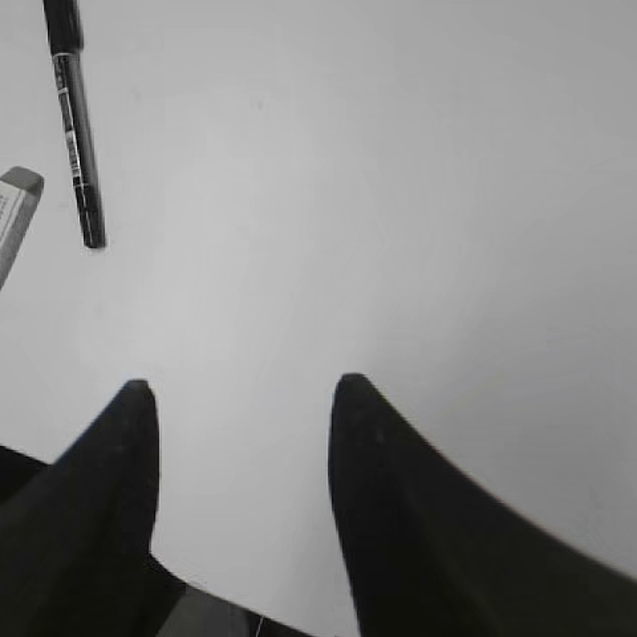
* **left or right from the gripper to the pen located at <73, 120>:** left
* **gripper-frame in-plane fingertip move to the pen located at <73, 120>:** 7 centimeters to the left / 2 centimeters up
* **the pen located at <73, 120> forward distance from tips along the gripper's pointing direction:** 20 centimeters
